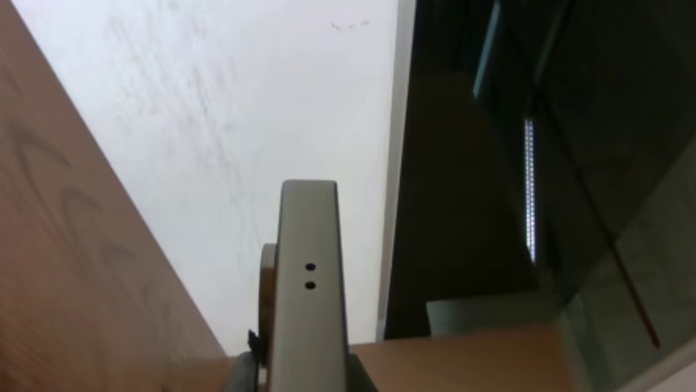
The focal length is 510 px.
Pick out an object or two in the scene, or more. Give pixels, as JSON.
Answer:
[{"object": "phone", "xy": [308, 326]}]

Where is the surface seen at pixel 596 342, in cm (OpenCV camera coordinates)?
(101.1, 59.9, 213.0)

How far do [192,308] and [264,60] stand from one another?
1.900 feet

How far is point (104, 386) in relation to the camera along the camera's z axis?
0.561 metres

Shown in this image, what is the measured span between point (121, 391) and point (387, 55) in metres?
0.510

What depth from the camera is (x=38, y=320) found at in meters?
0.440

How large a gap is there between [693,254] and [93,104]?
160.3cm

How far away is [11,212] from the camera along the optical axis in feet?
1.365

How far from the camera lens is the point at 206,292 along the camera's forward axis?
3.049ft

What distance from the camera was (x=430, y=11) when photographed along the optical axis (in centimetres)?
53.9

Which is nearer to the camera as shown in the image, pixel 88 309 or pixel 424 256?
pixel 88 309

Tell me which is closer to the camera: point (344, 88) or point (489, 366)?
point (344, 88)

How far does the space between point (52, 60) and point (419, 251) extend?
98.6cm

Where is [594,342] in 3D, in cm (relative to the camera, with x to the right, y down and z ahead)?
(101.2, 60.3, 214.6)

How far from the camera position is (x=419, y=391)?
1.098 metres

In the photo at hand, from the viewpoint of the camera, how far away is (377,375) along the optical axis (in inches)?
44.46

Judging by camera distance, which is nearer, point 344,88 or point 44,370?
point 44,370

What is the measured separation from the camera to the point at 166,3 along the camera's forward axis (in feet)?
1.540
